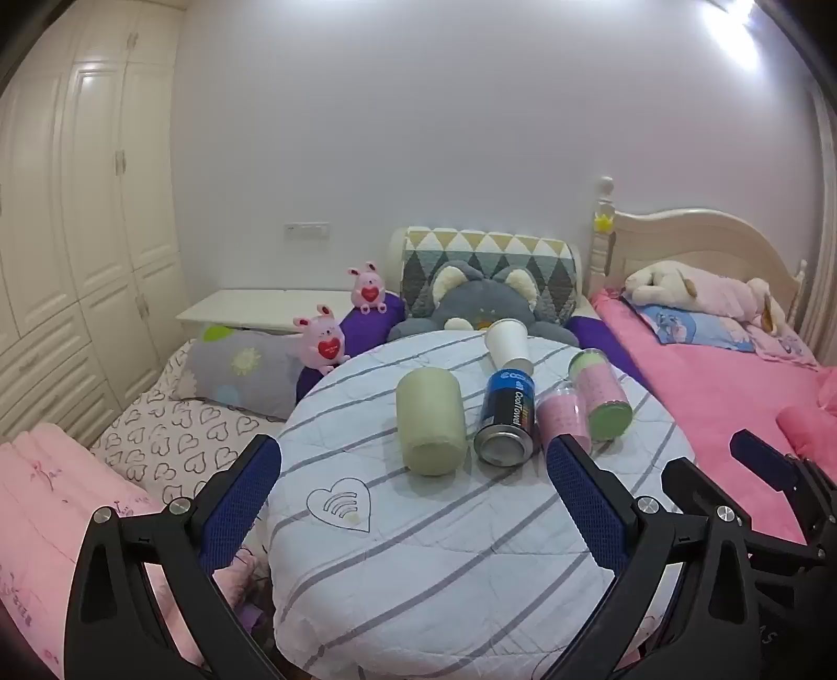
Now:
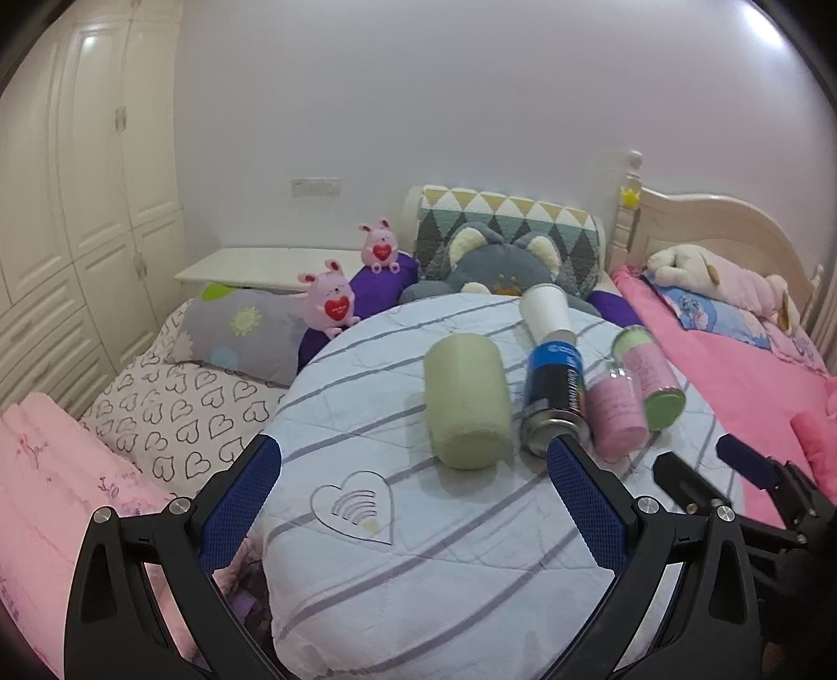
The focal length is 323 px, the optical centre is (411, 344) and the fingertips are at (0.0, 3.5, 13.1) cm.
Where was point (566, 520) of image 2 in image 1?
[517, 515]
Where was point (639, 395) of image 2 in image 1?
[583, 410]
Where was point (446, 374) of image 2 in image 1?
[412, 400]
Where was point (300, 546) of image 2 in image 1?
[297, 535]
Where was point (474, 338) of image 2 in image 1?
[436, 371]
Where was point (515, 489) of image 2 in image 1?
[471, 490]
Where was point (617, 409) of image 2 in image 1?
[559, 422]
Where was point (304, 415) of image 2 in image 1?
[300, 437]
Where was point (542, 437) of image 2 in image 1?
[493, 447]
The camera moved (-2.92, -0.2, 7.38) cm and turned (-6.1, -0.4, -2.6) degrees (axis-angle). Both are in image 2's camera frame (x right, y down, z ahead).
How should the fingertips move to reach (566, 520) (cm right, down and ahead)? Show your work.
Match in image 1: (517, 515)
Lens distortion: too large to triangulate
Depth ≈ 20.9 cm
Right of the camera ≈ 12.4 cm
Down from the camera ≈ 14.2 cm
Offset = (right, down, depth) - fingertips = (12.4, 14.2, 20.9) - (0.0, 3.5, 13.1) = (12.4, 10.7, 7.8) cm
Is that point where the fingertips would close? no
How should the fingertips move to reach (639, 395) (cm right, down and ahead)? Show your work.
Match in image 1: (583, 410)
Lens distortion: too large to triangulate
Depth ≈ 25.3 cm
Right of the camera ≈ 22.0 cm
Down from the camera ≈ 5.0 cm
Offset = (right, down, depth) - fingertips = (22.0, 5.0, 25.3) - (0.0, 3.5, 13.1) = (22.0, 1.5, 12.2) cm
Is that point where the fingertips would close? no
